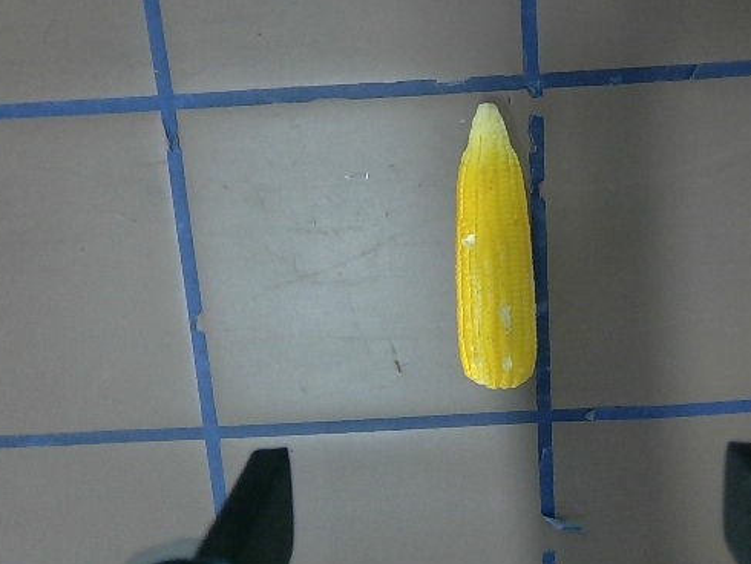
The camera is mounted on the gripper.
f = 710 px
Looking at this frame, how far are the fingertips from the corn at <497, 253> (metres)? about 0.276 m
